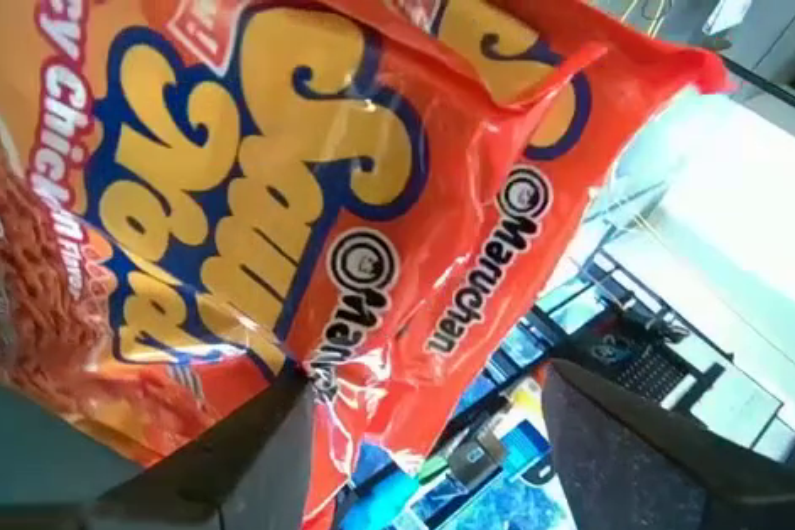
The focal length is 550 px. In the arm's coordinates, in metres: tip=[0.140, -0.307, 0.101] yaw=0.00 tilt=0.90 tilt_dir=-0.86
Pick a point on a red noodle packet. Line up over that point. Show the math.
Red noodle packet: at (314, 220)
Going straight down, the gripper lands at: (143, 104)
Error right in the image ≈ 0.000 m
Error up in the image ≈ 0.027 m (measured parallel to the ground, though from here the point appears below the landing spot)
Image right, in the arm's axes = (cos(yaw), sin(yaw)) = (cos(0.00), sin(0.00)) = (1.000, 0.000)
Image up, in the arm's axes = (-sin(yaw), cos(yaw)) = (0.000, 1.000)
Move = error right · image right + error up · image up = 0.000 · (1.000, 0.000) + 0.027 · (0.000, 1.000) = (0.000, 0.027) m
New position = tip + move = (0.140, -0.307) + (0.000, 0.027) = (0.140, -0.280) m
Distance to move = √(0.000² + 0.027²) = 0.027 m
Lined up before moving (within 0.02 m)? 0.027 ≥ 0.02, so no
